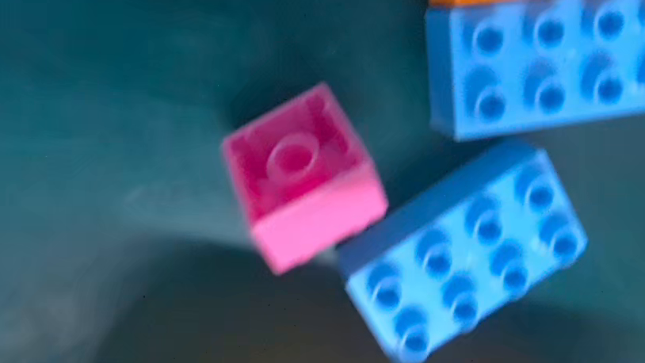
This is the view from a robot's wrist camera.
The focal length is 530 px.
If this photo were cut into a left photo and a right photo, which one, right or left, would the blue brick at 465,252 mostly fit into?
right
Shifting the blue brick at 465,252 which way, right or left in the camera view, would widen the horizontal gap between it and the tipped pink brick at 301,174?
right
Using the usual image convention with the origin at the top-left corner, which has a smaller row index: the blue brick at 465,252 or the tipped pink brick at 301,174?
the tipped pink brick
